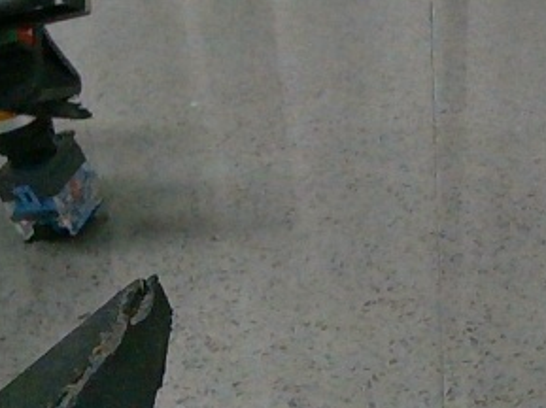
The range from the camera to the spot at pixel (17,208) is 374 mm.
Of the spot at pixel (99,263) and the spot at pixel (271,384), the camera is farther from the spot at pixel (99,263).
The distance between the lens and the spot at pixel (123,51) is 573 mm.
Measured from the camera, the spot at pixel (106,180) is 430 mm away.
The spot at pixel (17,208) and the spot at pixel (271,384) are 154 mm apart.
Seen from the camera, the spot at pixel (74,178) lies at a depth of 370 mm.
